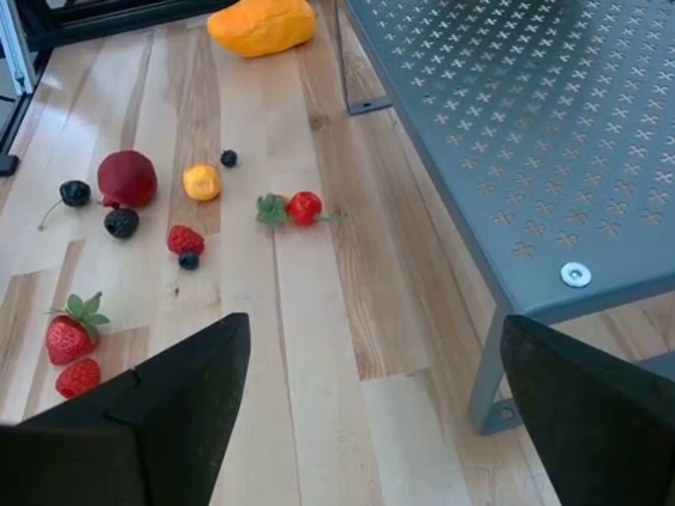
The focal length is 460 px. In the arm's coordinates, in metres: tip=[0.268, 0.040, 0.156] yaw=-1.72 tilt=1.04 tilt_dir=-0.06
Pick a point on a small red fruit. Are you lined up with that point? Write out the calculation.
Small red fruit: at (78, 380)
Where the gripper would land if it went straight down: (402, 488)
Error right in the image ≈ -0.194 m
Error up in the image ≈ 0.062 m
Image right, in the arm's axes = (cos(yaw), sin(yaw)) = (cos(-1.72), sin(-1.72)) = (-0.149, -0.989)
Image up, in the arm's axes = (-sin(yaw), cos(yaw)) = (0.989, -0.149)
Move = error right × image right + error up × image up = -0.194 × (-0.149, -0.989) + 0.062 × (0.989, -0.149) = (0.090, 0.183) m
Target = tip + move = (0.268, 0.040) + (0.090, 0.183) = (0.358, 0.223) m
Distance to move = √(0.090² + 0.183²) = 0.204 m
Lined up (within 0.02 m)? 0.204 ≥ 0.02, so no
